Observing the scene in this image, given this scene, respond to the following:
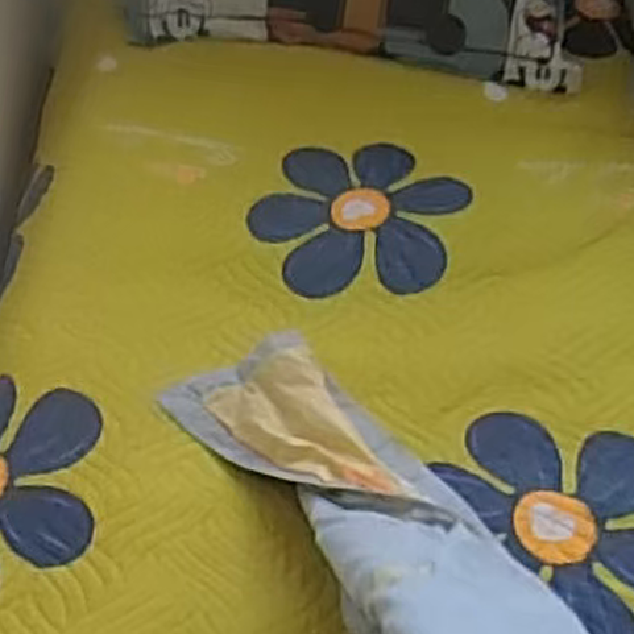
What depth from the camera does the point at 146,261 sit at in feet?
4.177

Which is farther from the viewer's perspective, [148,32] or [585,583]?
[148,32]

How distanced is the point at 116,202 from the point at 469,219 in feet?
1.501

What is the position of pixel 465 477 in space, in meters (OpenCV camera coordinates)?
(0.149, 0.162, 1.100)

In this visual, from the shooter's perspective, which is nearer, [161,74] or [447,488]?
[447,488]

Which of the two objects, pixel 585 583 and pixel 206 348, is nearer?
pixel 585 583

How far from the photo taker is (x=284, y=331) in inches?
47.52

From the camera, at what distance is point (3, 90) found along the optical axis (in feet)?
6.104

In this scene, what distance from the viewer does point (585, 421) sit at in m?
1.161

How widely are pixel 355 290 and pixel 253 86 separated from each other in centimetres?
41.6

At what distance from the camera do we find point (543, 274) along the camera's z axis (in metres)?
1.307

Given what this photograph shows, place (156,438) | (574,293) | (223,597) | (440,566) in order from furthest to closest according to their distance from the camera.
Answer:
(574,293) → (156,438) → (223,597) → (440,566)

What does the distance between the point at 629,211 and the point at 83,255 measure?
698mm

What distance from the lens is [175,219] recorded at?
1.326 m

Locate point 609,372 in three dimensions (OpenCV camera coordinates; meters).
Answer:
(0.320, 0.059, 1.202)

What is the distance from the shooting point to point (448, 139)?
57.70 inches

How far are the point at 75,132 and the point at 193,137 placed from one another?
167 millimetres

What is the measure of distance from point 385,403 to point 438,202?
330mm

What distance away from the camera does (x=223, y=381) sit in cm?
115.7

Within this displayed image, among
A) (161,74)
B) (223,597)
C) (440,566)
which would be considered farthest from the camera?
(161,74)

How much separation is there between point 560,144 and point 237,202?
46.1 centimetres

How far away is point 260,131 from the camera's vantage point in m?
1.454

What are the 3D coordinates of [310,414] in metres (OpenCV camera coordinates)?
(-0.008, 0.096, 1.056)
